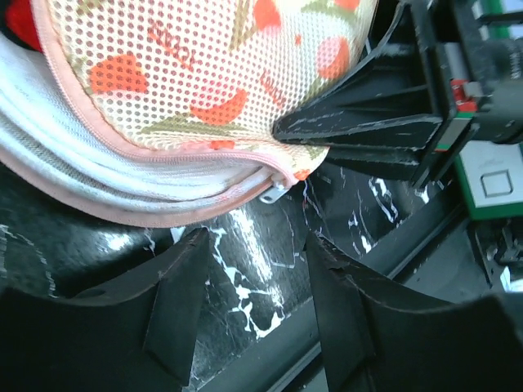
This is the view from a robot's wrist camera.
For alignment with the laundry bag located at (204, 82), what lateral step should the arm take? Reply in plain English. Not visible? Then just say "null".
It comes to 2.4 centimetres to the left.

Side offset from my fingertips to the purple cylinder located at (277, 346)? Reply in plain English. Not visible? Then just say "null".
null

